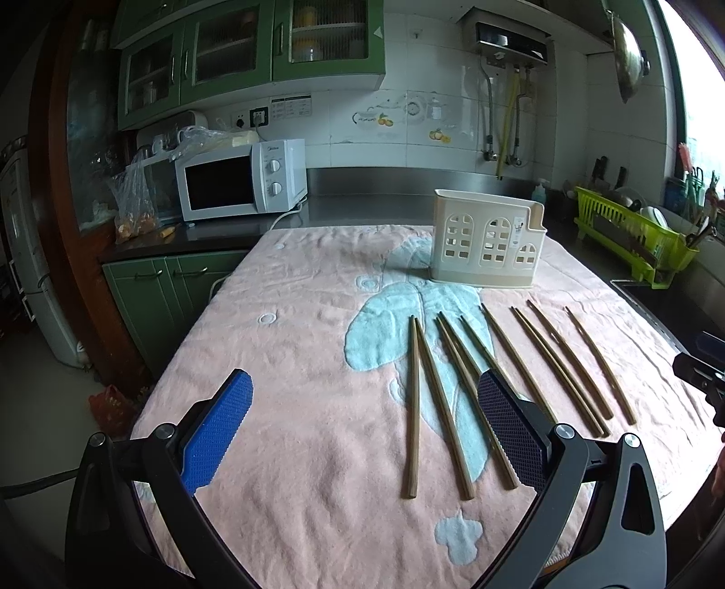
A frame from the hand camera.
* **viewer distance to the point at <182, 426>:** 6.7 cm
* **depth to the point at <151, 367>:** 101.3 cm
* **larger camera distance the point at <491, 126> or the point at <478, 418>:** the point at <491, 126>
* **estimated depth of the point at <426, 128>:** 104.1 cm
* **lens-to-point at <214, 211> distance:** 85.2 cm
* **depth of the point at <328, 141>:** 106.1 cm
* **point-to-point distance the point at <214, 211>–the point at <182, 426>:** 97.3 cm
